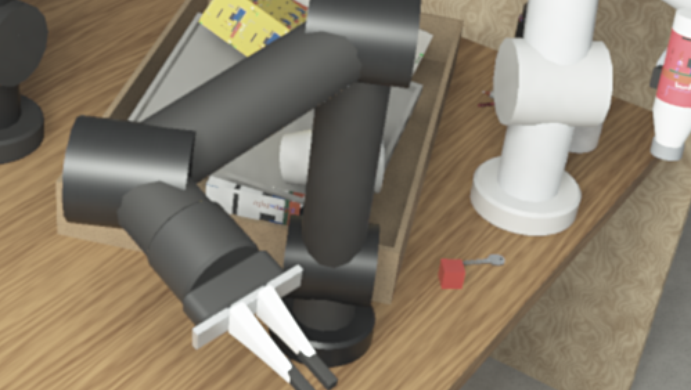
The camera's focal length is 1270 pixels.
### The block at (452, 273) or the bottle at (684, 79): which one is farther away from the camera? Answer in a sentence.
The block sits farther back.

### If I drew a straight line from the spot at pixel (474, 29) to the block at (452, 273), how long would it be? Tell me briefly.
Straight line: 0.83 m.

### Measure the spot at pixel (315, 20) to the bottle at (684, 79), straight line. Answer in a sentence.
They're about 0.35 m apart.

